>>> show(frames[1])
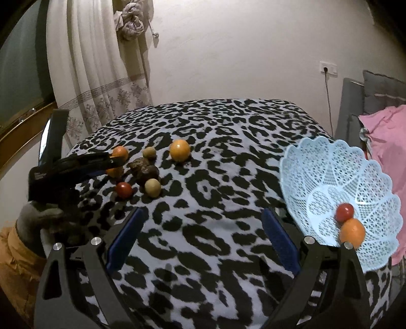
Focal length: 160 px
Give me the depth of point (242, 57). Estimated at 92.1 centimetres.
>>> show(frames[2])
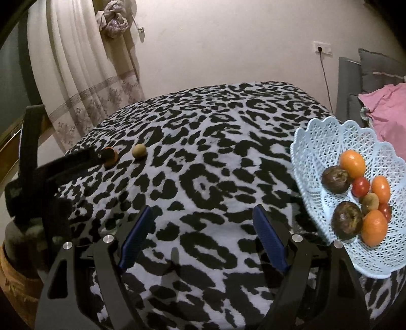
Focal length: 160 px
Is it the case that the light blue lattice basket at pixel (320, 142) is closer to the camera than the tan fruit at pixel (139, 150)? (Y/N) Y
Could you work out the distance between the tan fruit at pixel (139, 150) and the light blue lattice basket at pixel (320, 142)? Around 29.0 centimetres.
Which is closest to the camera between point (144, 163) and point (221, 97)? Point (144, 163) is nearer the lens.
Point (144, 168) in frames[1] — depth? Depth: 23.6 centimetres.
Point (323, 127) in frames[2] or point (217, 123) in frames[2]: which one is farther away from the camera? Point (217, 123) in frames[2] is further away.
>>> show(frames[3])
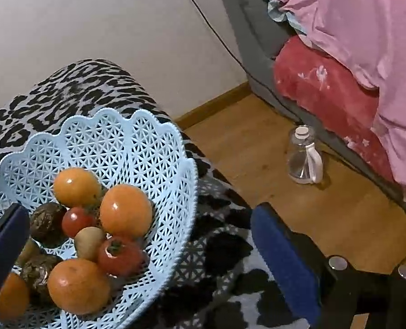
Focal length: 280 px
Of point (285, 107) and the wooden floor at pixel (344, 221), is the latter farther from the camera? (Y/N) N
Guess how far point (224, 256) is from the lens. Maybe 17.1 centimetres.
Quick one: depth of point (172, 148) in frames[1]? 27.9 centimetres from the camera.
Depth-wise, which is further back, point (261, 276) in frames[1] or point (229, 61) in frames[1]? Point (229, 61) in frames[1] lies farther out.
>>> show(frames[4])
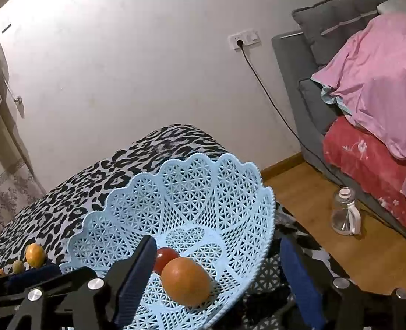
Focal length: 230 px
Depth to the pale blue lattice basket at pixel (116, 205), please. It's about 26.4 centimetres away.
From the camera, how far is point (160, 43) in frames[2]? Roughly 90.8 centimetres from the viewpoint.
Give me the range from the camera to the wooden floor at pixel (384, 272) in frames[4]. Around 61.2 centimetres.
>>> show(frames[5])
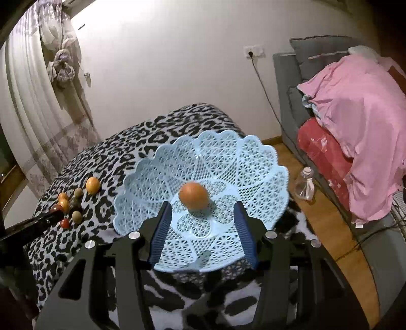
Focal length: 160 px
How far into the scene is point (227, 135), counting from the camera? Looks like 24.5 centimetres.
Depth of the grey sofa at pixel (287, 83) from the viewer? Depth: 99.9 centimetres.
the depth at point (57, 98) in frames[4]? About 110.1 centimetres.
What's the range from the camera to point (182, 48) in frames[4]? Its depth is about 114.5 centimetres.
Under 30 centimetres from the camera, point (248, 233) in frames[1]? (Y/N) Y
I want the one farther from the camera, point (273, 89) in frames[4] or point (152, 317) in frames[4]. Looks like point (273, 89) in frames[4].
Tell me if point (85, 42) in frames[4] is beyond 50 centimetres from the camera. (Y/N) Y
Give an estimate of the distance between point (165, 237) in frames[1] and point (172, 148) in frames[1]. Looks like 16.0 centimetres.
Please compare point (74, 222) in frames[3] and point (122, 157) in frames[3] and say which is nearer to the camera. That would be point (74, 222) in frames[3].
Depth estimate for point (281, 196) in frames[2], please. It's about 15.9 centimetres away.
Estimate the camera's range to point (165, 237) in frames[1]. It's about 17.4 centimetres away.
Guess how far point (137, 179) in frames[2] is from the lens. Roughly 23.4 centimetres.
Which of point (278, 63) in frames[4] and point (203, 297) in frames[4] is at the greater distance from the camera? Point (278, 63) in frames[4], I'd say.
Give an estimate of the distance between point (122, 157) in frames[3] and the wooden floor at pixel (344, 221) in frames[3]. Just about 89.4 centimetres.
